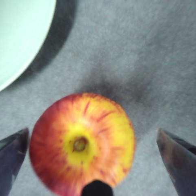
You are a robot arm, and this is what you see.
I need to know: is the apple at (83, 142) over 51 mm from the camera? yes
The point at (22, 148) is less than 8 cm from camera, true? no
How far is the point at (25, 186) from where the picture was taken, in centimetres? around 18.0 cm
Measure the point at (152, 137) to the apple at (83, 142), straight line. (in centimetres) around 8.0 cm
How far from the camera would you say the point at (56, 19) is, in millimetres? around 170 mm
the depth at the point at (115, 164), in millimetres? around 105 mm
